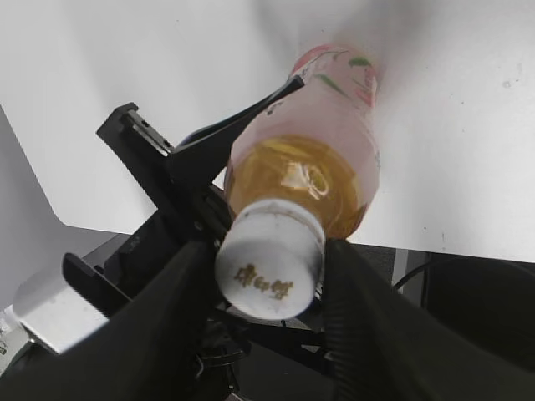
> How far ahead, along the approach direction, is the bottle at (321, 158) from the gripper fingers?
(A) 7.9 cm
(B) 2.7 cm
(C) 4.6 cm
B
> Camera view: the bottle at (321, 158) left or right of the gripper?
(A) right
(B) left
A
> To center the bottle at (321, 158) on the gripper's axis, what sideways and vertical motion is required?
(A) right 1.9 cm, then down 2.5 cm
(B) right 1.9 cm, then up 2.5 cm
B
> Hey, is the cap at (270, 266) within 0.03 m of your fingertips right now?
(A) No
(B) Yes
B
